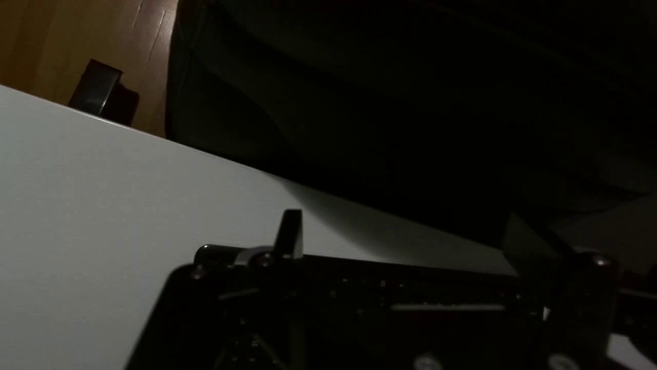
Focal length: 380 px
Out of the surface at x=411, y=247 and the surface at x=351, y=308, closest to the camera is the surface at x=351, y=308.
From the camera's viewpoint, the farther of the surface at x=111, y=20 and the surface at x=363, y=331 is the surface at x=111, y=20.
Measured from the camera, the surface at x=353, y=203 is 465 mm away.
